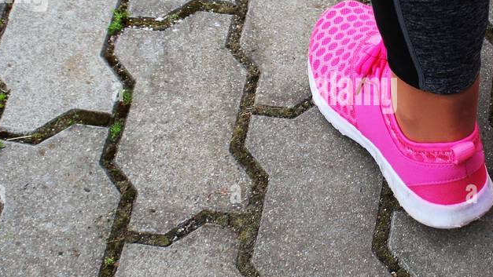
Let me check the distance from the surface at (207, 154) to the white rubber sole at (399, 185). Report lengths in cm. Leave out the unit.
17.4

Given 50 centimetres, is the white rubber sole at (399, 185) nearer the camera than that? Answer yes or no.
no

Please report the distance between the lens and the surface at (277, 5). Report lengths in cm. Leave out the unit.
111.6

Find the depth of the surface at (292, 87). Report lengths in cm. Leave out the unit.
107.2

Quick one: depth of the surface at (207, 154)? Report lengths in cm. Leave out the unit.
103.7

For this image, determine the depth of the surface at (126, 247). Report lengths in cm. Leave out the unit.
99.4

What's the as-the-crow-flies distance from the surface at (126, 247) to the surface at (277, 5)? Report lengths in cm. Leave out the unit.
27.4

